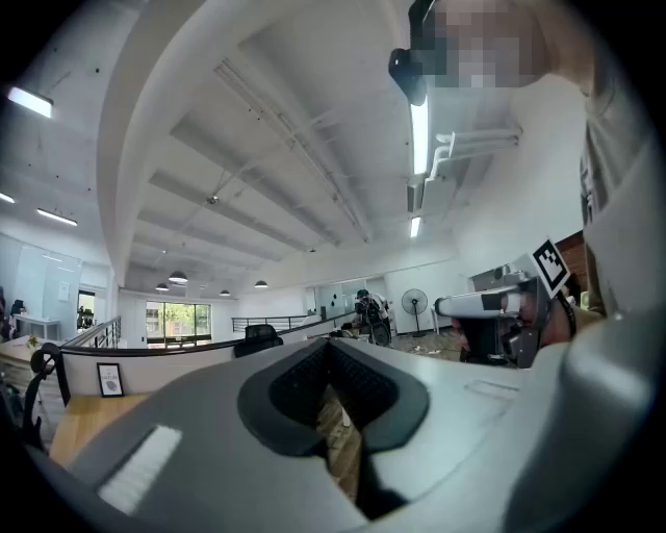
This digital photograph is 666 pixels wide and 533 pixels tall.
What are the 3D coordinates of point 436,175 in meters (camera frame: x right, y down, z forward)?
(1.571, -1.315, 1.874)

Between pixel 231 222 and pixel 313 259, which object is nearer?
pixel 231 222

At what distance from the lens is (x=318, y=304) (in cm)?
610.2

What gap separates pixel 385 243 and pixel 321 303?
338.2 centimetres

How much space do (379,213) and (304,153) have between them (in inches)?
110.31

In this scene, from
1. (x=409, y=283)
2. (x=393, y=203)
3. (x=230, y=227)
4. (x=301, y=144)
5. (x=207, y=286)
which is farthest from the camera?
(x=207, y=286)

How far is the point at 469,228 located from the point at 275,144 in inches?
201.56

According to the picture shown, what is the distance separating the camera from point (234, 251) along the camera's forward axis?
5289 mm

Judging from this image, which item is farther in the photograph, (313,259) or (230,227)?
(313,259)

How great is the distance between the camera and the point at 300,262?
20.801 feet

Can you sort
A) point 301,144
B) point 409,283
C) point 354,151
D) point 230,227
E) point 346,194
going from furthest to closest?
point 409,283, point 230,227, point 346,194, point 354,151, point 301,144

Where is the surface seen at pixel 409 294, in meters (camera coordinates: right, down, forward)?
(2.541, 0.956, 4.664)

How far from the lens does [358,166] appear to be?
8.243 feet

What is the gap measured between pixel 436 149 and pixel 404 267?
4.085 m

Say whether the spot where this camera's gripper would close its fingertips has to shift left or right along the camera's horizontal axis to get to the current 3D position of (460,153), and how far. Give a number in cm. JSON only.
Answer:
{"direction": "right", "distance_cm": 180.5}

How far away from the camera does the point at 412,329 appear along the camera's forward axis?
452.7 cm

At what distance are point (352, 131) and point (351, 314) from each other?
418.2cm

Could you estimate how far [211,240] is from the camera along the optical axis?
4218mm

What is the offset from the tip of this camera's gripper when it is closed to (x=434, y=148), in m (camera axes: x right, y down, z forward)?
(1.321, -1.533, 1.397)

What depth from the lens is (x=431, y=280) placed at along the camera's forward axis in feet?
15.225

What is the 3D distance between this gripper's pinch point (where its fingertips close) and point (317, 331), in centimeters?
259.0

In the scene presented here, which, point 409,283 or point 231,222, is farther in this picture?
point 409,283

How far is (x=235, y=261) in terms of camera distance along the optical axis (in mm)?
5948

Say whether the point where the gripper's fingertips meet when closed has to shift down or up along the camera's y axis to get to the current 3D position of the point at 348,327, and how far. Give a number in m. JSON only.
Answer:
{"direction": "down", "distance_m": 1.438}

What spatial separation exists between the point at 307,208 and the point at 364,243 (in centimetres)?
271.3

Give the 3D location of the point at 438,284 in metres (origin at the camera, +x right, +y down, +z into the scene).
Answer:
(3.557, 0.671, 4.527)

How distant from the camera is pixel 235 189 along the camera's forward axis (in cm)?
282.6
